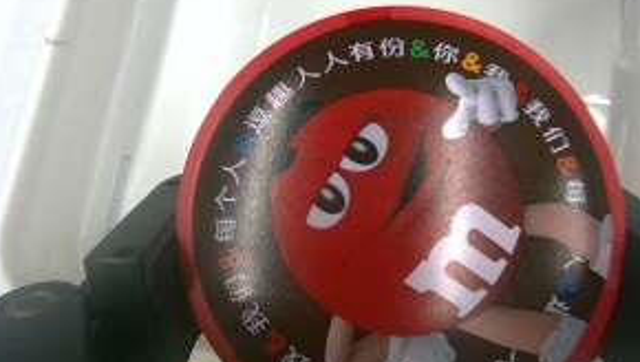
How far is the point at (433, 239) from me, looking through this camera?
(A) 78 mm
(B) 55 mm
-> (A) 78 mm
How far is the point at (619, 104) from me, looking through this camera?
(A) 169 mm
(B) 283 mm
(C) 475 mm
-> (A) 169 mm
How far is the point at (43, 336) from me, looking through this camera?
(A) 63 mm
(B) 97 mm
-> (A) 63 mm
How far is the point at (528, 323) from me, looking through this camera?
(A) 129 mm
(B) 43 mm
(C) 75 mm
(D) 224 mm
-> (C) 75 mm
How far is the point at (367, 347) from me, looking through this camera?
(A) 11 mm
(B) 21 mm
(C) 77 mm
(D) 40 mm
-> (C) 77 mm
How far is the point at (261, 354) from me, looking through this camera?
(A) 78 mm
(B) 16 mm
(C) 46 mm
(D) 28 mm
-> (A) 78 mm
